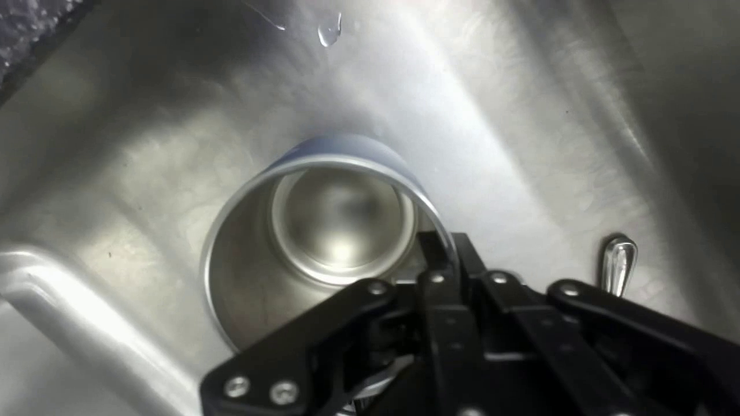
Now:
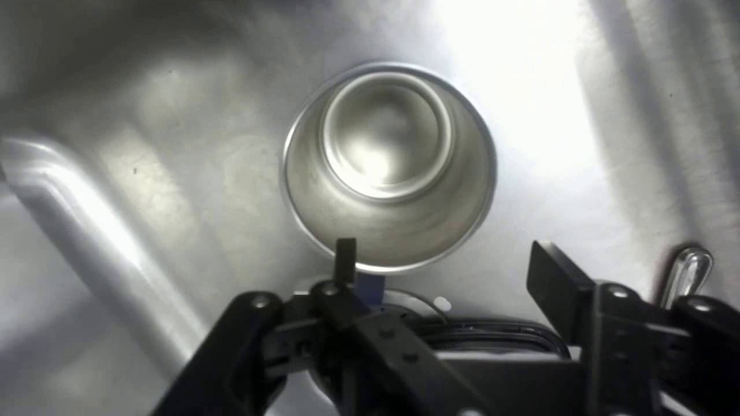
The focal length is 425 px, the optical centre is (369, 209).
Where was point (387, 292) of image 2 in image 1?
hidden
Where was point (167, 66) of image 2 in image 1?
[121, 161]
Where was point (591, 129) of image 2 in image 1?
[504, 152]
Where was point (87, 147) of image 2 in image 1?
[61, 244]
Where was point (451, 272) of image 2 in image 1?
hidden
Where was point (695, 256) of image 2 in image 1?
[620, 246]
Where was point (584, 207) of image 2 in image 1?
[515, 219]
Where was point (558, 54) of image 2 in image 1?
[462, 94]
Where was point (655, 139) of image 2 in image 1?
[562, 151]
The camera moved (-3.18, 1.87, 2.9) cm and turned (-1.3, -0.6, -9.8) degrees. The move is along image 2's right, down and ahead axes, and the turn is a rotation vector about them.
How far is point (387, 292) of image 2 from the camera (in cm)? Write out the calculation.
Same point in image 1: hidden, so can't triangulate
Estimated depth ≈ 29.0 cm
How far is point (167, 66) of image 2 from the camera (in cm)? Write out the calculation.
Same point in image 1: (121, 161)
Lens distortion: small
Without the rotation = (121, 161) rotated by (1.3, 0.6, 9.8) degrees = (139, 110)
Shift in y = 110 - 66 = 44 px
Pixels from centre = 110 - 209 = -99 px
Depth = (focal length * move down - pixels from centre * move ahead) / shift = (425 * 1.87 - (-99) * 2.9) / 44 = (794.75 - (-287.1)) / 44 = 1081.85 / 44 = 24.6 cm
